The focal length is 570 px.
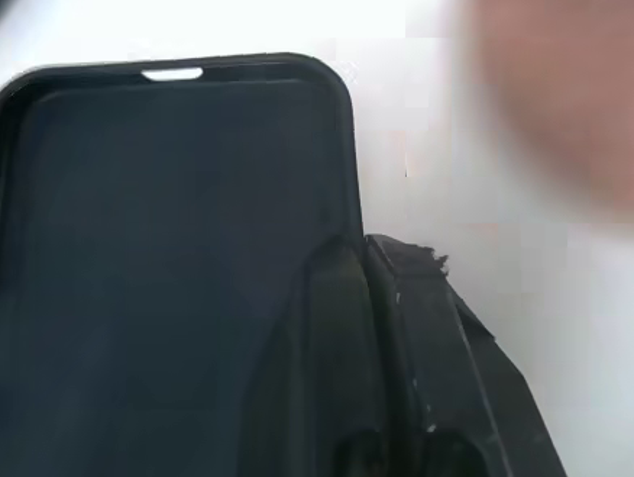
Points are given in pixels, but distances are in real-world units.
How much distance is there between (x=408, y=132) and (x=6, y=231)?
11.7 cm

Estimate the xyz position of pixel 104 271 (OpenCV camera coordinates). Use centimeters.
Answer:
(-4.2, 0.7, 11.4)

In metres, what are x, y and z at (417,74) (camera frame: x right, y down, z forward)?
(0.033, -0.053, 0.184)

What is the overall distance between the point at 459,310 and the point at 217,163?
0.065 m

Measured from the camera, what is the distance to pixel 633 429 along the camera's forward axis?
0.140 meters

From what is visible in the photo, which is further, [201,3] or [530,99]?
[201,3]

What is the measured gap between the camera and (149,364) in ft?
0.352

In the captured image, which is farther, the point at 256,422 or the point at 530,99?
the point at 530,99

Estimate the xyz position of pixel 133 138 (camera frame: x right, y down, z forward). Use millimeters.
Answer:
(-39, -21, 120)

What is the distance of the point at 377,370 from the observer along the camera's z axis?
0.065 meters

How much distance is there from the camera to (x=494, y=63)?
16.5cm

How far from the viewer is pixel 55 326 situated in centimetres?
11.2

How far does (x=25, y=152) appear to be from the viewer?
0.397ft

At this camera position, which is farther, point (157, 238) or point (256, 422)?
point (157, 238)

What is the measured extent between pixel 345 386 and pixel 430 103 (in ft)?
0.444

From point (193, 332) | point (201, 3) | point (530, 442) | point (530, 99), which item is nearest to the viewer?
point (530, 442)

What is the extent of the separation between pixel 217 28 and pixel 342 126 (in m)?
0.135

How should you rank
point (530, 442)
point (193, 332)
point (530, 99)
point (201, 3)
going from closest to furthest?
point (530, 442)
point (193, 332)
point (530, 99)
point (201, 3)

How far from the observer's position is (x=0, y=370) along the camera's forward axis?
0.366ft

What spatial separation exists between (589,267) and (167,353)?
111 mm

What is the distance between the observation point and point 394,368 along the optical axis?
2.58 inches

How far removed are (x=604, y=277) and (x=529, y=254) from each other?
0.77 inches

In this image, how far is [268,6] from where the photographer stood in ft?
0.717
